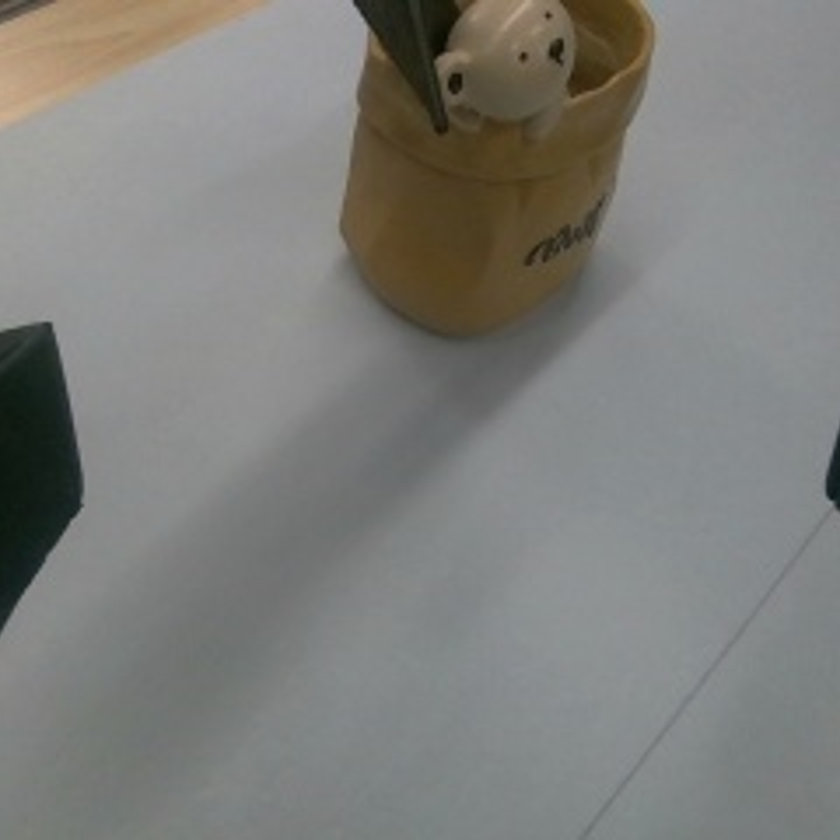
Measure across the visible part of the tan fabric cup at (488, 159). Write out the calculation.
Actual size ≈ 7.3 cm
Endpoints: (355, 142), (615, 177)
Size in the image = sqrt((615 - 355)^2 + (177 - 142)^2) = 262 px
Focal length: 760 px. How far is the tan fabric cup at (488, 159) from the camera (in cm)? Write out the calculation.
Depth = focal length * actual size / size in the image = 760 * 7.3 / 262 = 21.2 cm
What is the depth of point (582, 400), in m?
0.227
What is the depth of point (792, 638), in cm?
19.0
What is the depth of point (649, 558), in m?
0.201
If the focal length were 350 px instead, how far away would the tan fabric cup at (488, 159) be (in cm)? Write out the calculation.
Depth = focal length * actual size / size in the image = 350 * 7.3 / 262 = 9.8 cm
